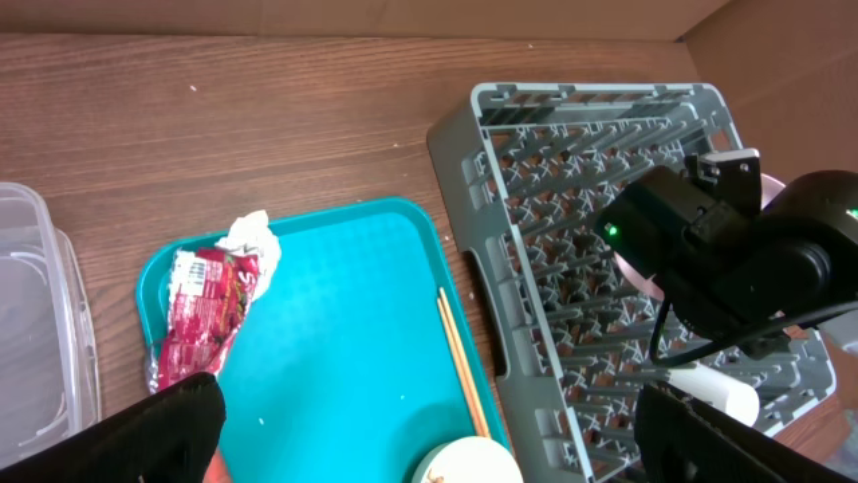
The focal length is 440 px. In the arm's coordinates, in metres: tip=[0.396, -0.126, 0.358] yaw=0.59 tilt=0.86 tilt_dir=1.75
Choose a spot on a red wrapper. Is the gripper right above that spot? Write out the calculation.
Red wrapper: at (216, 279)
Going straight down, the gripper lands at: (265, 383)
Offset right in the picture ≈ -0.055 m
Offset up in the picture ≈ 0.087 m
Picture right, in the arm's axes = (cos(yaw), sin(yaw)) = (cos(0.59), sin(0.59)) = (0.831, 0.556)
Picture up, in the arm's axes = (-sin(yaw), cos(yaw)) = (-0.556, 0.831)
Move = offset right · picture right + offset up · picture up = -0.055 · (0.831, 0.556) + 0.087 · (-0.556, 0.831) = (-0.094, 0.042) m
Target = tip + move = (0.396, -0.126) + (-0.094, 0.042) = (0.302, -0.084) m
Length of the move = √((-0.094)² + 0.042²) = 0.103 m
Lined up (within 0.02 m)? 0.103 ≥ 0.02, so no
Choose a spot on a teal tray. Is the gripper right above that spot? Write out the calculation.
Teal tray: at (341, 387)
Going straight down, the gripper lands at: (265, 383)
Offset right in the picture ≈ 0.073 m
Offset up in the picture ≈ -0.002 m
Picture right, in the arm's axes = (cos(yaw), sin(yaw)) = (cos(0.59), sin(0.59)) = (0.831, 0.556)
Picture up, in the arm's axes = (-sin(yaw), cos(yaw)) = (-0.556, 0.831)
Move = offset right · picture right + offset up · picture up = 0.073 · (0.831, 0.556) + (-0.002) · (-0.556, 0.831) = (0.062, 0.039) m
Target = tip + move = (0.396, -0.126) + (0.062, 0.039) = (0.458, -0.087) m
Length of the move = √(0.062² + 0.039²) = 0.073 m
Lined up (within 0.02 m)? 0.073 ≥ 0.02, so no
